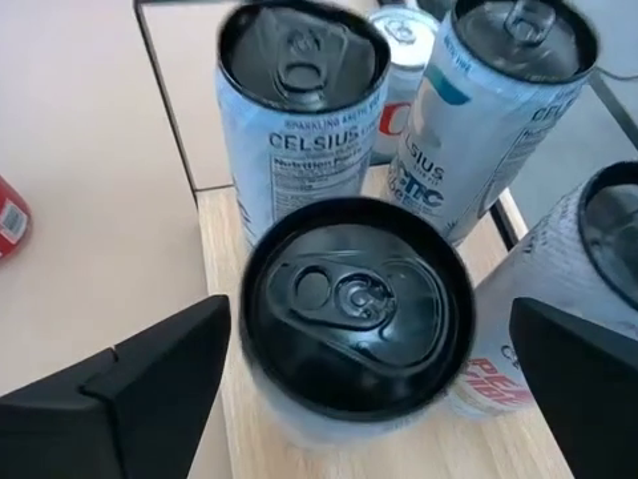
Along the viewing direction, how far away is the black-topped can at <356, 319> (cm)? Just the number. 9.7
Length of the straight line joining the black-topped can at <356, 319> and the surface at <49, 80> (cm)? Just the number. 41.2
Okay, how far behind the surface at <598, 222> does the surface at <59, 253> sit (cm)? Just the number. 19.4
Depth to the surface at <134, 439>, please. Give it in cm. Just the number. 6.6
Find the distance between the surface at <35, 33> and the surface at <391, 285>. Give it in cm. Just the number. 46.8
